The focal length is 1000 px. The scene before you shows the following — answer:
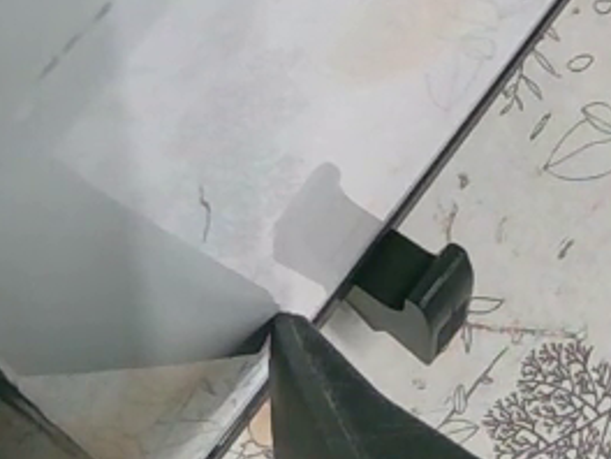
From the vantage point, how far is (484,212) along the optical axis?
0.732 ft

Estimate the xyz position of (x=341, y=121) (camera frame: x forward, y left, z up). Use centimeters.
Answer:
(11.3, -0.4, 1.2)

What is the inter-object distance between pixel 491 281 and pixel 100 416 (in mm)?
135

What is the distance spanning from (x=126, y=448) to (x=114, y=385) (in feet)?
0.066

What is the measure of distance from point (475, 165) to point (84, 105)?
0.544 ft

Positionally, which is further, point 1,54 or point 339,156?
point 339,156

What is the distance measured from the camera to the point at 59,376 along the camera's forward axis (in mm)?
89

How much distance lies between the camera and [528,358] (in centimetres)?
22.9

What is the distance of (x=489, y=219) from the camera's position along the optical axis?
22.4 cm

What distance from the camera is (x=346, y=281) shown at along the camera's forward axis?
0.183 meters

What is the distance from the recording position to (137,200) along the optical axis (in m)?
0.080

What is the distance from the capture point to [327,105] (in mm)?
106

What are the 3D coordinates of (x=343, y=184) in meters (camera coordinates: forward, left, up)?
(0.131, -0.005, 0.006)

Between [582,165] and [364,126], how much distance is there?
12.7 cm

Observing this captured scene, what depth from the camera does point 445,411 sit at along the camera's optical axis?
0.218 metres

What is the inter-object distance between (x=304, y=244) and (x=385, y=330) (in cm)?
7.8

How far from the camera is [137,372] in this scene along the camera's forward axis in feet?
0.346

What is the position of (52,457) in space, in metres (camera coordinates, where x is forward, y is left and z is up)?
(0.102, 0.026, -0.024)

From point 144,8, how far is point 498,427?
0.586 ft
